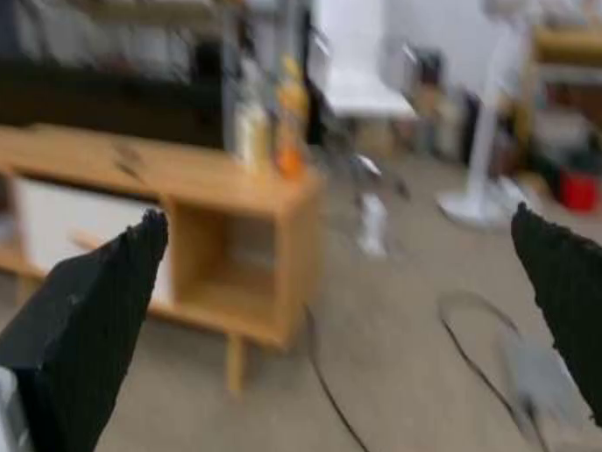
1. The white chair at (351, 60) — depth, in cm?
240.7
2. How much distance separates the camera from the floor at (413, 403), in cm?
103.2
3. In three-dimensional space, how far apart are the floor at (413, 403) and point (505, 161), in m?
1.807
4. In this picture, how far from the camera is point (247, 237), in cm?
124.0
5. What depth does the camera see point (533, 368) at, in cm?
108.4
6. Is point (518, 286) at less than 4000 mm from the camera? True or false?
true
